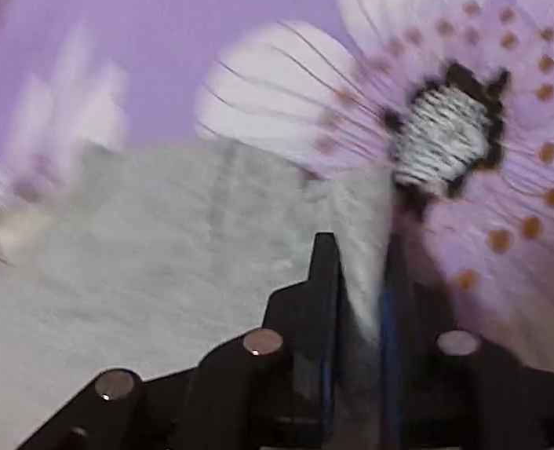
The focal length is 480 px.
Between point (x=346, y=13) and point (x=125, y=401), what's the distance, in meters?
About 0.165 meters, straight-line.

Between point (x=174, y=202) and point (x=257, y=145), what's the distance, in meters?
About 0.039 meters, straight-line.

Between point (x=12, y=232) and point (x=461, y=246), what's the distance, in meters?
About 0.278 meters, straight-line.

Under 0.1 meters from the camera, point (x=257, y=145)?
No

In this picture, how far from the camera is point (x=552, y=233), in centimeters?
10.6 centimeters.

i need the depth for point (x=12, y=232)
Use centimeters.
Its depth is about 28.5 centimeters.

